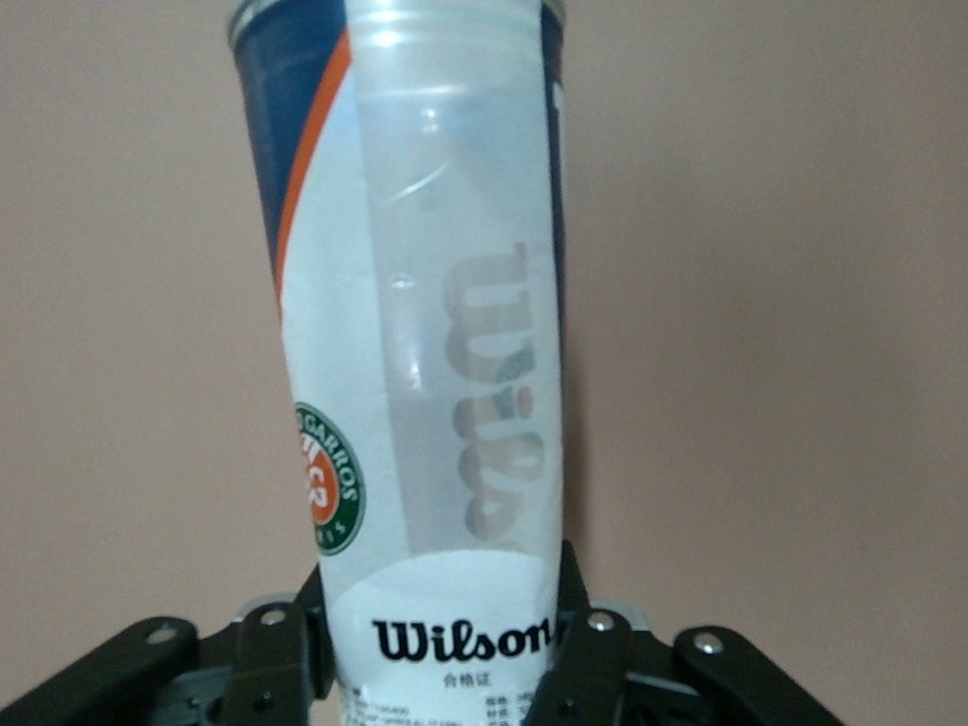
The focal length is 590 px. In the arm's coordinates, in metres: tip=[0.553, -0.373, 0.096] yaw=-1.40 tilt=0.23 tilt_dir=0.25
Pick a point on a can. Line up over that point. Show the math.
Can: at (404, 117)
Where the gripper would land: (451, 591)
Error right in the picture ~ 0.001 m
Error up in the picture ~ 0.092 m
Picture right, in the arm's axes = (cos(yaw), sin(yaw)) = (cos(-1.40), sin(-1.40)) = (0.170, -0.985)
Picture up, in the arm's axes = (-sin(yaw), cos(yaw)) = (0.985, 0.170)
Move = error right * picture right + error up * picture up = 0.001 * (0.170, -0.985) + 0.092 * (0.985, 0.170) = (0.091, 0.015) m
Goal = tip + move = (0.553, -0.373) + (0.091, 0.015) = (0.644, -0.358) m
Length of the move = sqrt(0.091**2 + 0.015**2) = 0.092 m
Already lined up (within 0.02 m)? 0.092 >= 0.02, so no
